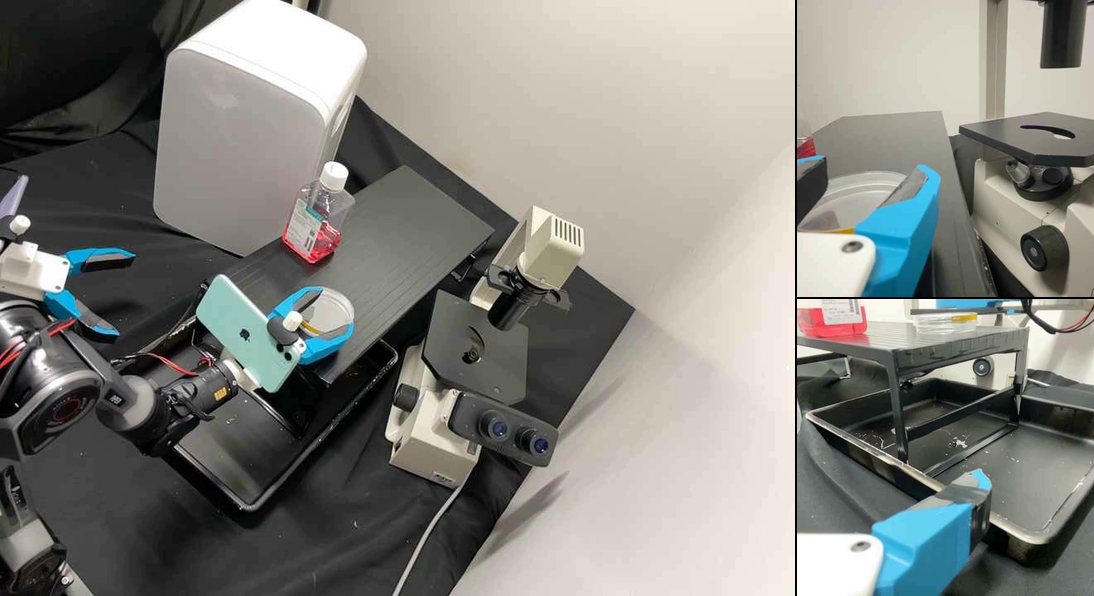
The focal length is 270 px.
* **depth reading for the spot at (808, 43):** 0.923 m
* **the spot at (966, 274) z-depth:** 0.150 m
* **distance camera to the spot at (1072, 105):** 0.904 m
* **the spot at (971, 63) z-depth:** 0.935 m
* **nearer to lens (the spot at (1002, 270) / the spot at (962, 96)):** the spot at (1002, 270)
